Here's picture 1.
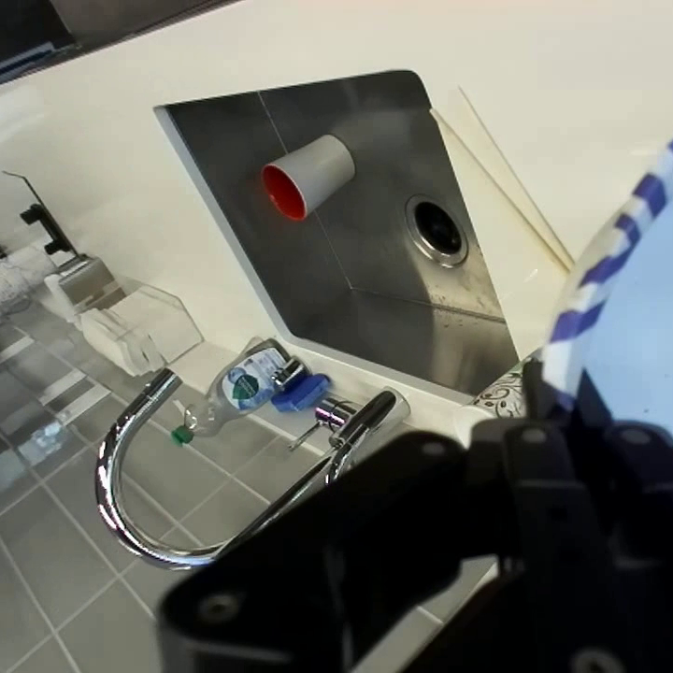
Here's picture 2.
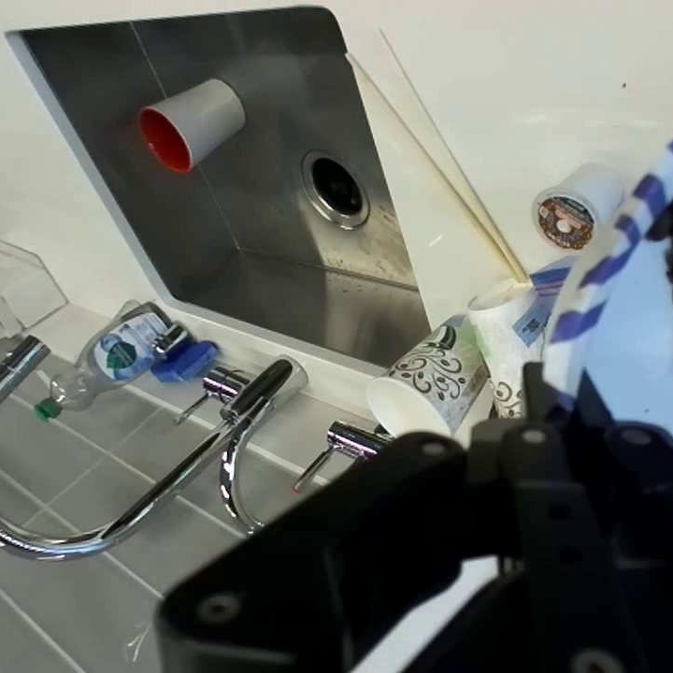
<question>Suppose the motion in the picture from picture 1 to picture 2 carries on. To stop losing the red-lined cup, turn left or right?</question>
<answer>left</answer>
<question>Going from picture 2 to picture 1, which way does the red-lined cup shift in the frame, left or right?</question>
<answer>right</answer>
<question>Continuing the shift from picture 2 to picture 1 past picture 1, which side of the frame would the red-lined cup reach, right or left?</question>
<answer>right</answer>
